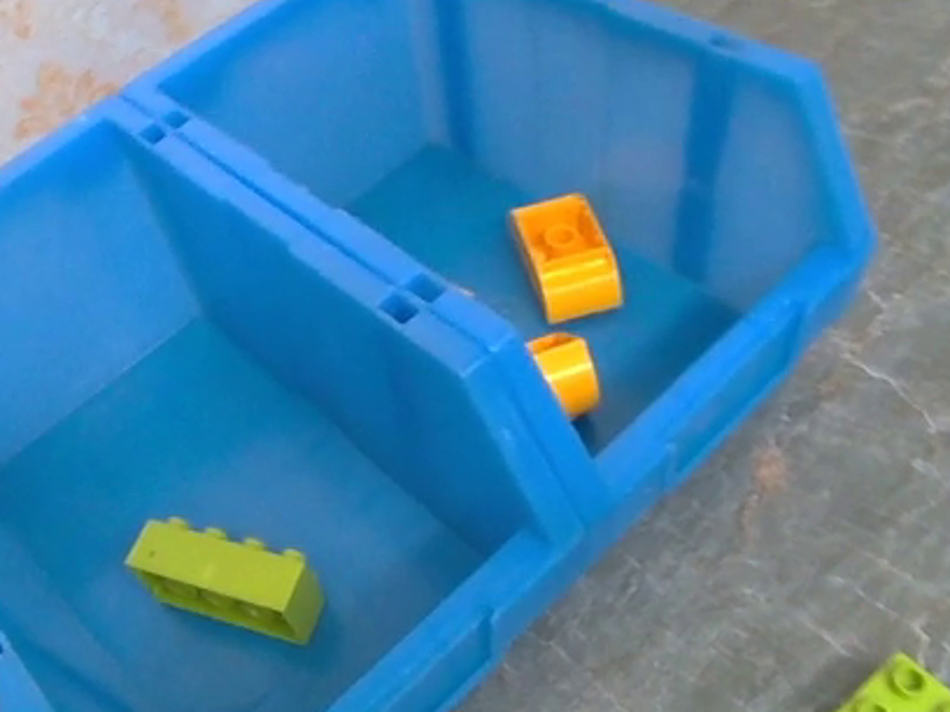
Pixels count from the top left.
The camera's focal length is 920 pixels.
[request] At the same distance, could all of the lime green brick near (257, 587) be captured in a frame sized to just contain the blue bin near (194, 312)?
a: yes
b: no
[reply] a
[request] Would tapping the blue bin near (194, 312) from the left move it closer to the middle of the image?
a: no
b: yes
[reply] b
